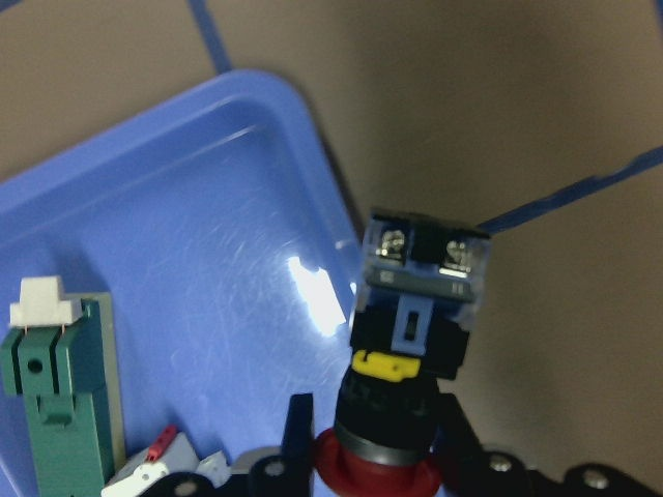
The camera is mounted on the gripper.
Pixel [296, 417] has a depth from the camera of 13.2 cm.
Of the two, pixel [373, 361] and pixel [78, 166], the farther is pixel [78, 166].
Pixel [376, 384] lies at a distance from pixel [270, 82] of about 18.5 cm.
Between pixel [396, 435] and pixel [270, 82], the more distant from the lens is pixel [270, 82].
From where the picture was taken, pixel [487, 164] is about 28.3 cm away.
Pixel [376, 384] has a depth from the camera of 12.2 cm.
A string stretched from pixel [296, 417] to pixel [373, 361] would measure 3.0 cm.
